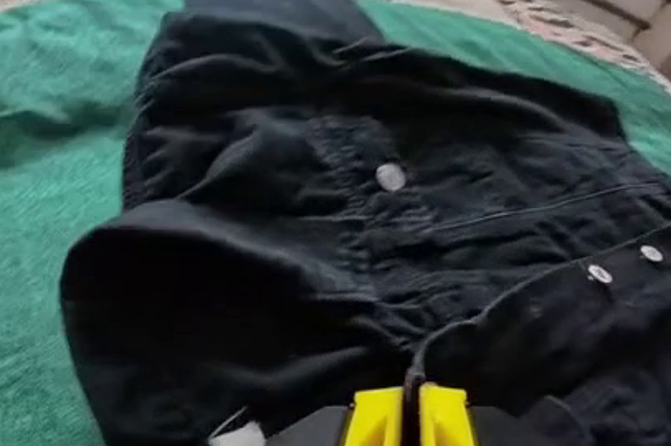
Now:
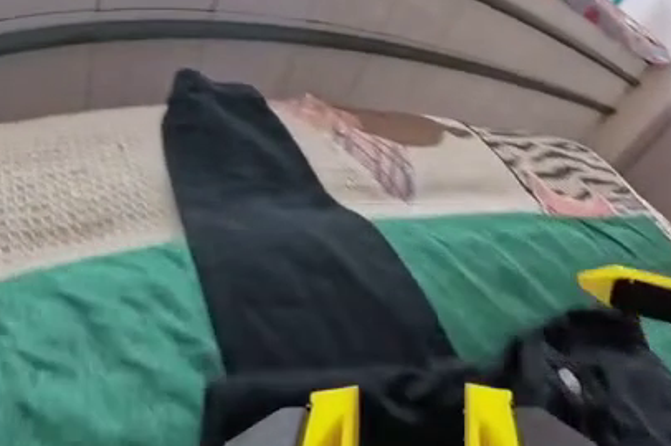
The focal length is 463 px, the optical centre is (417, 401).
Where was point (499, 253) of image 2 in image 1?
[465, 28]
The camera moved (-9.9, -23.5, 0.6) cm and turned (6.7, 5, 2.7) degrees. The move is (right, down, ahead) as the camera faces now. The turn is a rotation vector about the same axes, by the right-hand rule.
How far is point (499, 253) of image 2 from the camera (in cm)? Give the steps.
In image 1: (465, 28)
Lens distortion: too large to triangulate
Depth by eye ~ 51.5 cm
